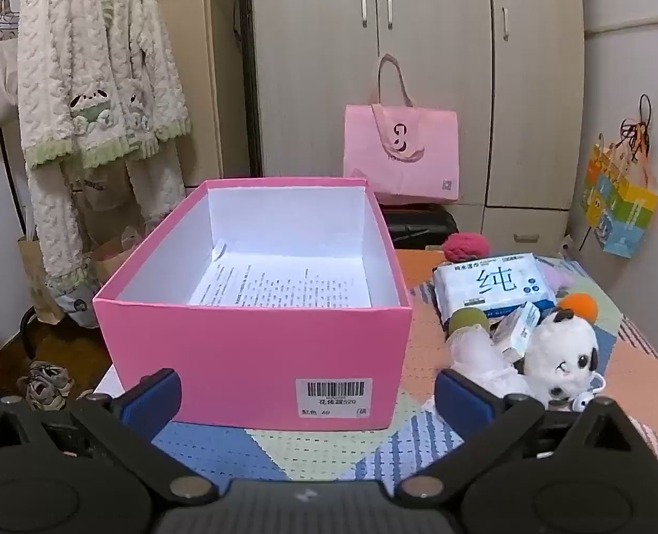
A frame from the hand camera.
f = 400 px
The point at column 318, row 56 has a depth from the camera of 101 cm.
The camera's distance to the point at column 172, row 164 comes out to 122 cm.
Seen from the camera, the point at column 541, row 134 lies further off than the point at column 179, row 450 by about 83 cm.
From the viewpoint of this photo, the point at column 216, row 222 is 50 cm away.
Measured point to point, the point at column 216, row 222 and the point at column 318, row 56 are 75 cm apart.
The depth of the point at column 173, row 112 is 104 cm.
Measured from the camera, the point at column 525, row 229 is 124 cm away.
